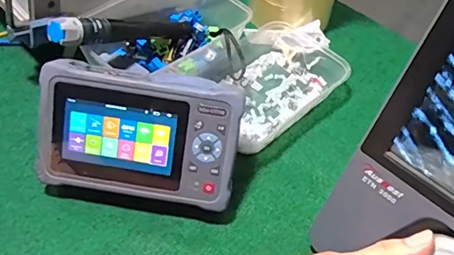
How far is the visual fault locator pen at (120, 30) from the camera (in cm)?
47.4
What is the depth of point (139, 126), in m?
0.377
